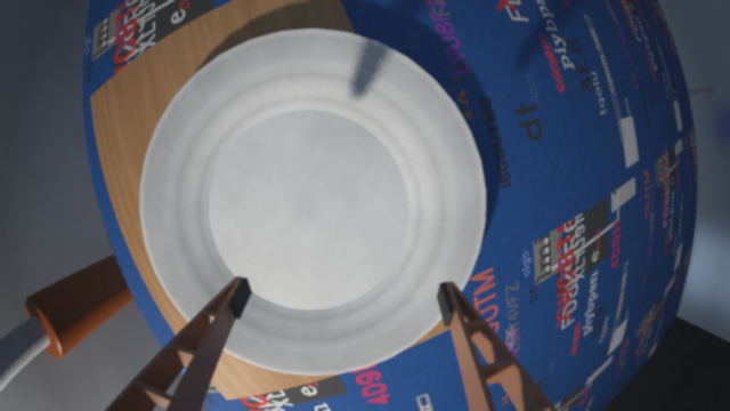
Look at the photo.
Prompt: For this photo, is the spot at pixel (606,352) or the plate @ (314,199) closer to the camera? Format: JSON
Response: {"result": "plate @ (314,199)"}

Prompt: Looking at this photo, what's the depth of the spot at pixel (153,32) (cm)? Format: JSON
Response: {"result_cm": 13}

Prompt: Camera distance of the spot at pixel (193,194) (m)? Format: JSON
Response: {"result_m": 0.15}

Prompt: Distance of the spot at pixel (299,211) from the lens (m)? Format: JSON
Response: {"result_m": 0.16}

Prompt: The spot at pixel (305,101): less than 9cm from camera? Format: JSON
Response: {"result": false}

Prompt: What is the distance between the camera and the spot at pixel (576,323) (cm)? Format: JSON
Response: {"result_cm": 23}

